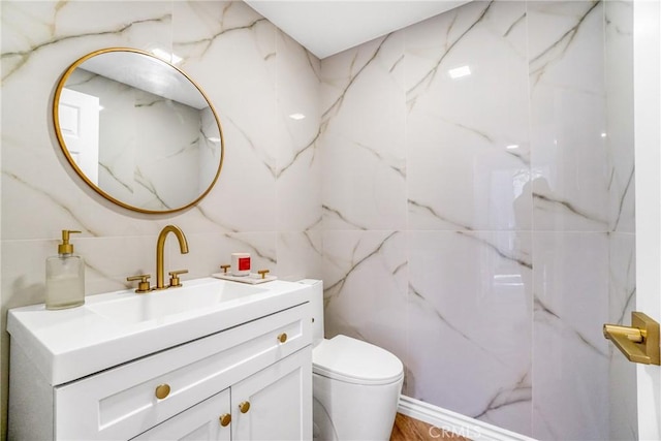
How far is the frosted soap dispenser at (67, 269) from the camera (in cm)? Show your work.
Edge pixels: (64, 229), (64, 308)
Physical size: about 23.2 cm
Apparent size = 308 - 229 = 79 px
Focal length: about 290 px
Depth = focal length * physical size / apparent size = 290 * 23.2 / 79 = 85.2 cm
